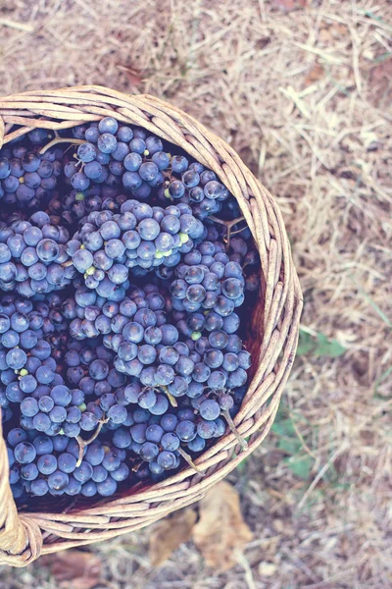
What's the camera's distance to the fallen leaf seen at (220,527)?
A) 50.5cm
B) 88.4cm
B

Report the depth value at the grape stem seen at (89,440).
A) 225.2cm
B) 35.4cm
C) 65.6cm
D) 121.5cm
C

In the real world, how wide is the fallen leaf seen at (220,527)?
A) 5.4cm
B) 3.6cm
A

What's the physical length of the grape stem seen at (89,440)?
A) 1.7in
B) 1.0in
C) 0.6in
A

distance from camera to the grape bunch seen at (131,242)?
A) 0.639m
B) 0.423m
A

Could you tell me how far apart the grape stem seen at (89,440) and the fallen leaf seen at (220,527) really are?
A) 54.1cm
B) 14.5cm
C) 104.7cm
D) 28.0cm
D

